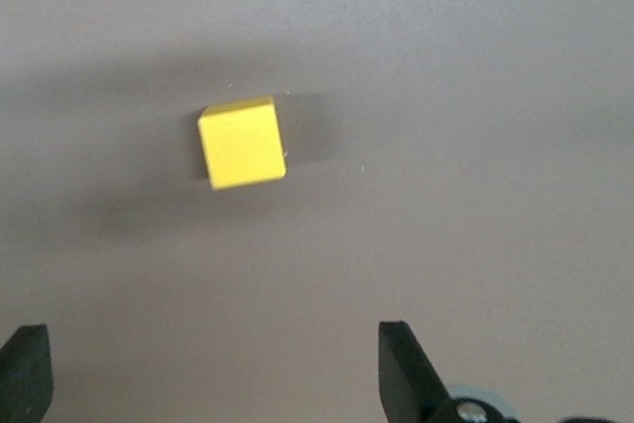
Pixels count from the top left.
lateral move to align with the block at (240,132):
right by 0.2 in
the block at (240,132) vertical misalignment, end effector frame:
up by 1.3 in
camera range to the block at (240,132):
14.8 in
